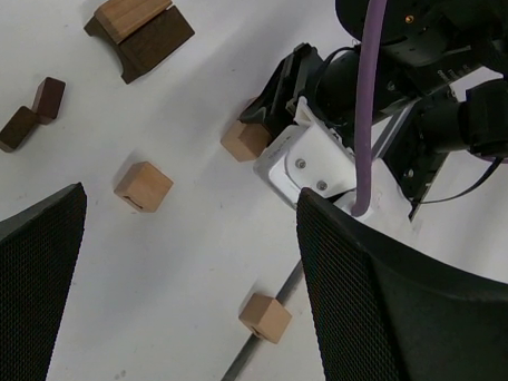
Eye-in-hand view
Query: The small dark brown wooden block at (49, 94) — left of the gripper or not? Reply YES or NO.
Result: YES.
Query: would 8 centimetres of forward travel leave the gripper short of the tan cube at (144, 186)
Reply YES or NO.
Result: YES.
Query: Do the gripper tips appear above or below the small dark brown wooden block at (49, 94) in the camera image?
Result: Below.
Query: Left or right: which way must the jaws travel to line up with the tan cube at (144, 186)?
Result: left
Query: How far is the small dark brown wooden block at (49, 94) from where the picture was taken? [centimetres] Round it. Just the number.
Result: 31
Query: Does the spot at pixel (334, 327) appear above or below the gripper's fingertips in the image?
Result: Below.
